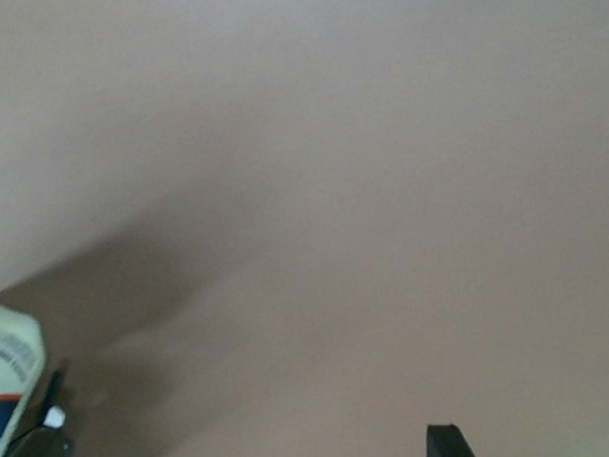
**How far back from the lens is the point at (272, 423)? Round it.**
about 21 in

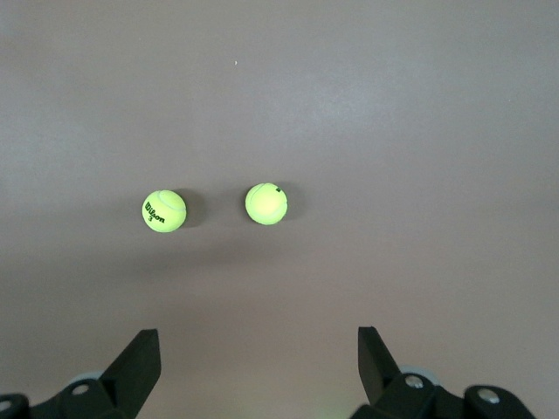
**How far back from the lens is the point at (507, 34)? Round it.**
about 21 in

